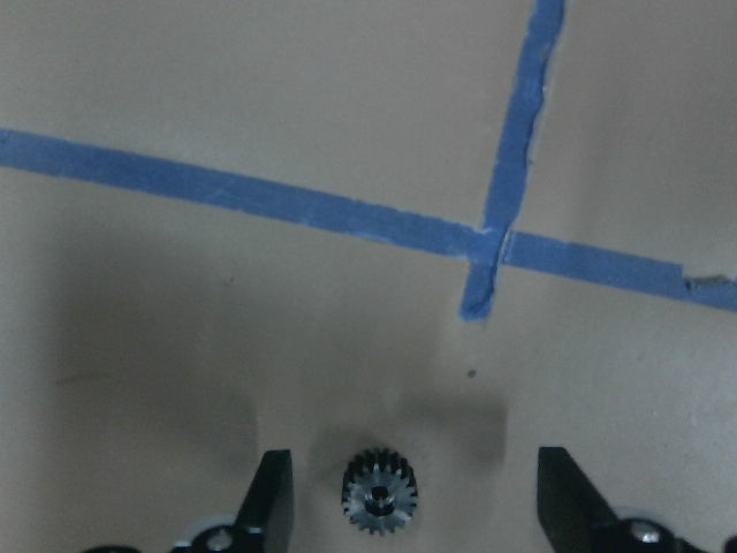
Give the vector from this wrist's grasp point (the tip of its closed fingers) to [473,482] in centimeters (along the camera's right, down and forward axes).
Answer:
(1.9, 0.4, 0.2)

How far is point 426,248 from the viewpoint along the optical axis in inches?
5.95

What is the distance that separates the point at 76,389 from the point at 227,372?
4.5 cm

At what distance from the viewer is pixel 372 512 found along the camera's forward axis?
0.155 m

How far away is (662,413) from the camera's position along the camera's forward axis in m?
0.160

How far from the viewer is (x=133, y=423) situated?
0.158 m

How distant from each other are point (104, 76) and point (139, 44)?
13 millimetres

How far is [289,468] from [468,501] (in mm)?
58

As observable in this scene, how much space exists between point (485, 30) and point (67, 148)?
0.118m

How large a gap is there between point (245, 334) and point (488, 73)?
0.325 feet

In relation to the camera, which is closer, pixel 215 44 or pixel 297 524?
pixel 215 44

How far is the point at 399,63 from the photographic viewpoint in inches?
5.64

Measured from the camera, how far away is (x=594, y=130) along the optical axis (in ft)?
0.481

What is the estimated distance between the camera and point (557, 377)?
157mm

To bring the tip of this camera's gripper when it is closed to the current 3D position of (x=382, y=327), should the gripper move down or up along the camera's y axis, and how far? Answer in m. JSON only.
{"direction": "up", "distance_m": 0.043}

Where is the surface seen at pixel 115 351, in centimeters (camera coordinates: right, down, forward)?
(-7.4, 2.1, 15.5)

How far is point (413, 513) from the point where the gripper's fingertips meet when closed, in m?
0.014

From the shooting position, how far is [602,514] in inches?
4.51

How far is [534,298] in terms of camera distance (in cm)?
15.4

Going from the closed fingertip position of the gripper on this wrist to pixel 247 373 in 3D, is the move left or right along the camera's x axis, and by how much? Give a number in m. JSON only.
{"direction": "left", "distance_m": 0.049}

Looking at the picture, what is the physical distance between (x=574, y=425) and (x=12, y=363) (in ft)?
0.546

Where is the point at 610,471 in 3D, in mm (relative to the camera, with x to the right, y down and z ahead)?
(73, 59, 162)

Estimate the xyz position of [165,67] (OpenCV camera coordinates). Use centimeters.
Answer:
(-5.5, -5.7, 14.3)

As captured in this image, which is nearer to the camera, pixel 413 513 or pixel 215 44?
pixel 215 44
